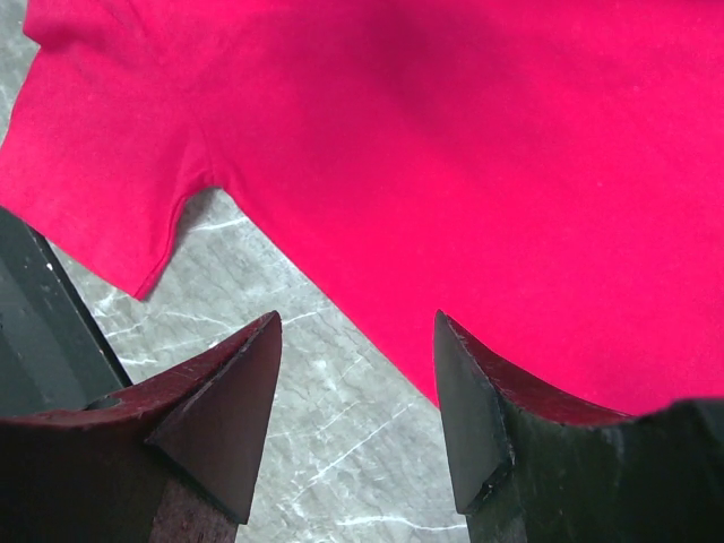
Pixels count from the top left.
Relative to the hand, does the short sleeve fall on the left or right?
left
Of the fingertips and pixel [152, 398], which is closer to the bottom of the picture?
pixel [152, 398]
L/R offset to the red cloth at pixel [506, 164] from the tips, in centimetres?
right by 8.6 centimeters
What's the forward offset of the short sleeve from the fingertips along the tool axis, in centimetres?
19.2 centimeters
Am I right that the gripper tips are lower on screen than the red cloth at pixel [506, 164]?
yes
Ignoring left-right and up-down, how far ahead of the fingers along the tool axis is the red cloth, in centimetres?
14.1 centimeters
